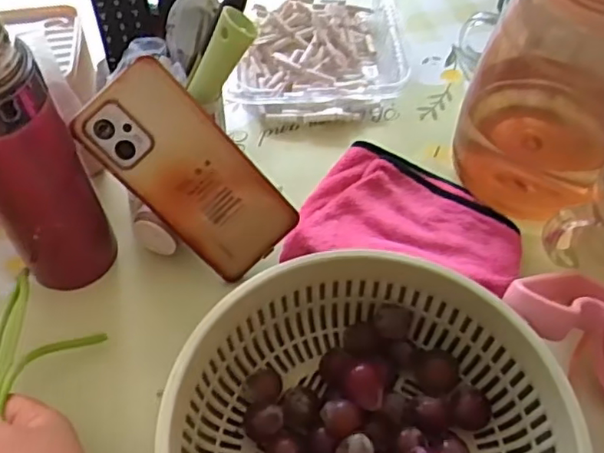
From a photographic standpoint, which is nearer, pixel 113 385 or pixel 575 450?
pixel 575 450

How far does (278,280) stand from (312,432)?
0.323 feet

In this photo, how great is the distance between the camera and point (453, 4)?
0.689 meters

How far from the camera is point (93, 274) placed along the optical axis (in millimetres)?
467

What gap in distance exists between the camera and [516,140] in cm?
52.1

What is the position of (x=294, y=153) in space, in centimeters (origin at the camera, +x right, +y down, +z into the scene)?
(-0.7, -6.7, 55.2)

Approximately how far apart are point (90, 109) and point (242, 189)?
117 millimetres

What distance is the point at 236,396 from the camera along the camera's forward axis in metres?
0.404

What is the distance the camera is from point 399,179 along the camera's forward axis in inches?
20.24

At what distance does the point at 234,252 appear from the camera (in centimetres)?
45.1

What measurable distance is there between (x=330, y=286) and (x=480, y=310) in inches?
3.82

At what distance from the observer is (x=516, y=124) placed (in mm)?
534

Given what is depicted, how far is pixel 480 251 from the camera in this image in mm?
468

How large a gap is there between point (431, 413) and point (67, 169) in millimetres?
285

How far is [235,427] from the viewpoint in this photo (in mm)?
392

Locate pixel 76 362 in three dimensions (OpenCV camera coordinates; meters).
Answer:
(-0.161, 0.096, 0.429)

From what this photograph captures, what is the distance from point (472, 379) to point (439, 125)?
9.79 inches

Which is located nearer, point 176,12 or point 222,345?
point 222,345

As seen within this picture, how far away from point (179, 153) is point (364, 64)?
10.38 inches

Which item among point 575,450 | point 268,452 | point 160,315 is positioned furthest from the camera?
point 160,315

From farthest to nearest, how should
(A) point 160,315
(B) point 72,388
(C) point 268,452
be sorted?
(A) point 160,315, (B) point 72,388, (C) point 268,452

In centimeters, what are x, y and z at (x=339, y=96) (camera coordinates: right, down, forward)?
(3.2, -10.9, 51.0)

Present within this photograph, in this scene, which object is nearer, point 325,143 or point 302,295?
point 302,295
